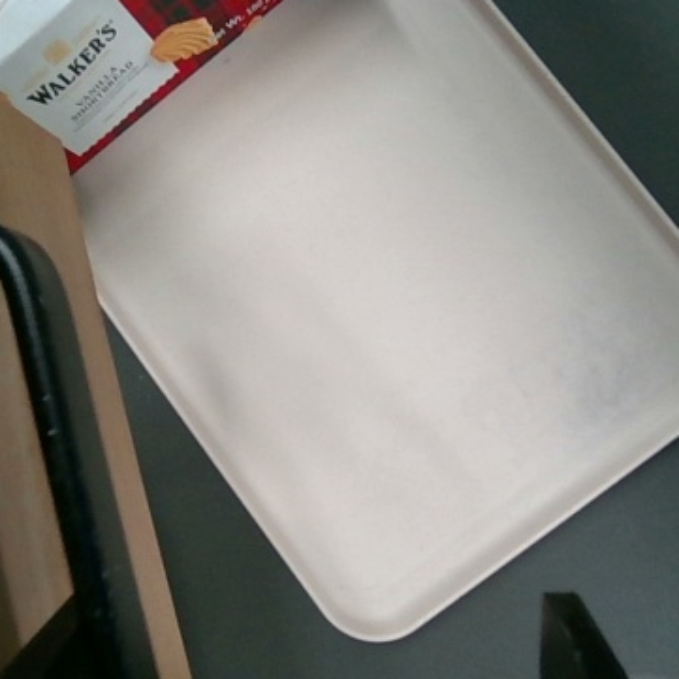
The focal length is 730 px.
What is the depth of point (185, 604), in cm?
40.1
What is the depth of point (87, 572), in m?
0.126
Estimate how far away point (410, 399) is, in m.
0.390
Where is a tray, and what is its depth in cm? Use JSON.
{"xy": [424, 318], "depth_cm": 39.0}
